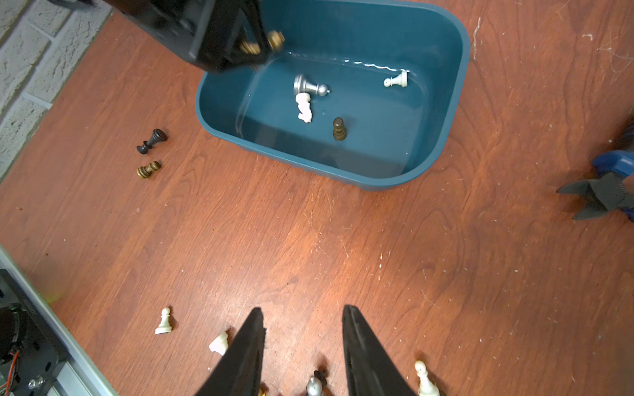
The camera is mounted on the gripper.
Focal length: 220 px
I need the dark pawn near (159, 136) at the white pawn near (399, 80). Do I move it left or right in the picture? Answer in JSON.

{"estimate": "right"}

If the camera-carrying gripper advances 50 cm, do the fingertips travel past the point even with the dark pawn near (159, 136)? Answer in JSON.

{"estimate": true}

As seen in this image, should the gripper go down or up to get clear of the white pawn near (399, 80)? Answer in JSON.

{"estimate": "down"}

